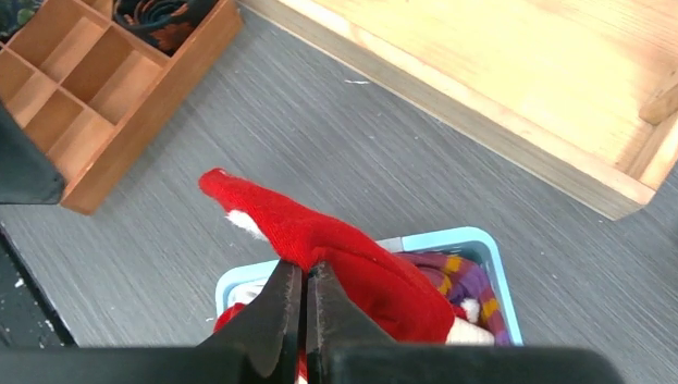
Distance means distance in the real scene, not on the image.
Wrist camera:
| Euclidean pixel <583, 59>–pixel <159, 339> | 47.8 centimetres |
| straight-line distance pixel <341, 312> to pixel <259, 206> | 7.4 centimetres |
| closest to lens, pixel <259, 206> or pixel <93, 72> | pixel <259, 206> |
